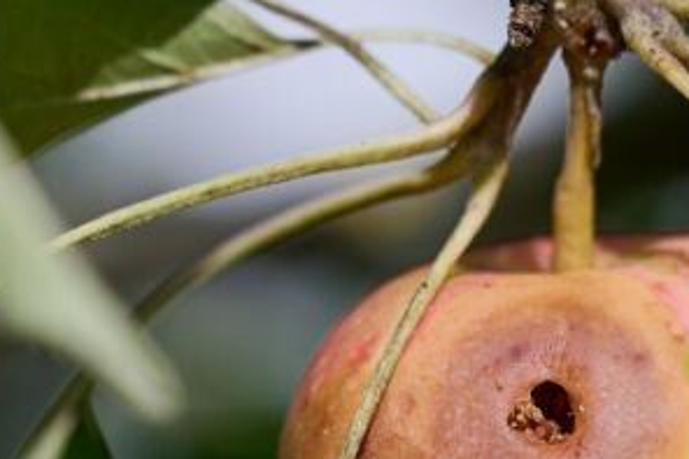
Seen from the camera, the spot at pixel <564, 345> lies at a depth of 28.9 cm.
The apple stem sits 31.4 cm from the camera.
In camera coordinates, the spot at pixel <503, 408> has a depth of 28.6 cm.
